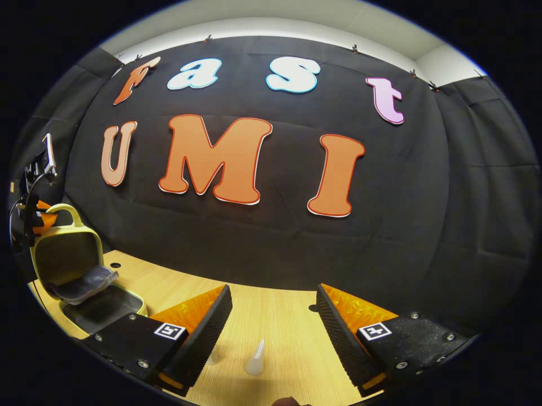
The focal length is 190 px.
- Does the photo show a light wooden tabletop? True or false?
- True
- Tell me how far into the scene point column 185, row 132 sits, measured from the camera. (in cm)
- Around 50.5 centimeters
